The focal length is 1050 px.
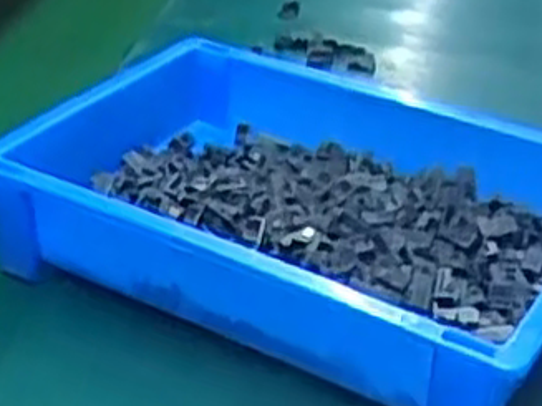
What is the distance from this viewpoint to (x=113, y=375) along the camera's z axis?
51.6 centimetres

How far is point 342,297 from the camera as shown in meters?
0.454

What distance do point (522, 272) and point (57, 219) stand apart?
24.3cm

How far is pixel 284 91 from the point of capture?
2.159 ft

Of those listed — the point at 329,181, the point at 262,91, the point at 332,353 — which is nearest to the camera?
the point at 332,353

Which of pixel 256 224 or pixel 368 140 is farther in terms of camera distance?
pixel 368 140

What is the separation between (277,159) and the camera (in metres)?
0.633

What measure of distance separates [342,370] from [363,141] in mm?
206

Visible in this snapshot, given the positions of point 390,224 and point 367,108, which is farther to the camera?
point 367,108

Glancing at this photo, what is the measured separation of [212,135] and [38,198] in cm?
18.4

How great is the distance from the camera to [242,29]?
897 mm

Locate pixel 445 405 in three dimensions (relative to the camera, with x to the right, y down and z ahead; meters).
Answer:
(0.076, 0.089, 0.460)

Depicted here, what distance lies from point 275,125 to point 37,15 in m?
0.625

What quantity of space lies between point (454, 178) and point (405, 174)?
3.0 centimetres

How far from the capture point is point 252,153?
64.2 cm

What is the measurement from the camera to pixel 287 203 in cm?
57.8

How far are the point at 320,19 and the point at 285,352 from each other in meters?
0.464

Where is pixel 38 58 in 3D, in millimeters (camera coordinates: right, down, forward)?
(-274, -170, 1243)

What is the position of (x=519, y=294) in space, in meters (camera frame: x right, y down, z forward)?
(0.126, 0.046, 0.534)

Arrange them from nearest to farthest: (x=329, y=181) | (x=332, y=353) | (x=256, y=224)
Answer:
(x=332, y=353) < (x=256, y=224) < (x=329, y=181)

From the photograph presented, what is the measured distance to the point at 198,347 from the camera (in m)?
0.524

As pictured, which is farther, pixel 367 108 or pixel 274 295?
pixel 367 108

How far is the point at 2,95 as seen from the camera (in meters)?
1.309
